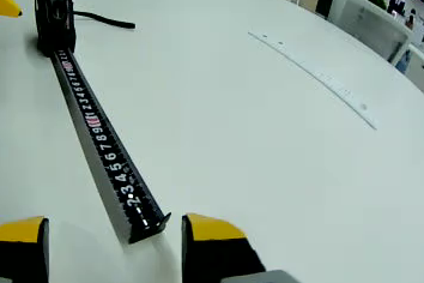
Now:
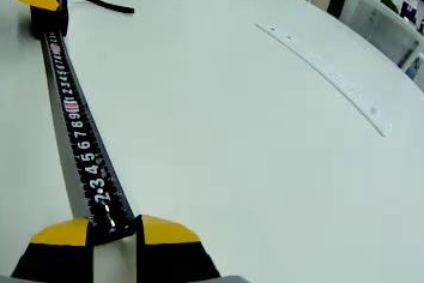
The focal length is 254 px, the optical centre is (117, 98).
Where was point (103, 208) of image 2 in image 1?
[135, 210]
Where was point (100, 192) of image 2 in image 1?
[130, 197]
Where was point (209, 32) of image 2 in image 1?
[206, 43]
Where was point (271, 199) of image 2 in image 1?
[277, 192]
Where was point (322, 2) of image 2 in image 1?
[310, 3]
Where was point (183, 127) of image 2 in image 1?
[193, 133]
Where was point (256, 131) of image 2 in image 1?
[258, 133]
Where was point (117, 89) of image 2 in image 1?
[129, 101]
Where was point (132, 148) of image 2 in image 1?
[149, 155]
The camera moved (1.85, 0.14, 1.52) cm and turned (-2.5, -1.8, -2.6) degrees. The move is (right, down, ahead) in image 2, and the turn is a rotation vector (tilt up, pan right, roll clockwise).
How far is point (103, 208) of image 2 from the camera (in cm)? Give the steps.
Match in image 1: (135, 210)
Lens distortion: too large to triangulate
Depth by eye ≈ 12.5 cm
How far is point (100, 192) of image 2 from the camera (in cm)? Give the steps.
Match in image 1: (130, 197)
Lens distortion: too large to triangulate
Depth by eye ≈ 13.3 cm
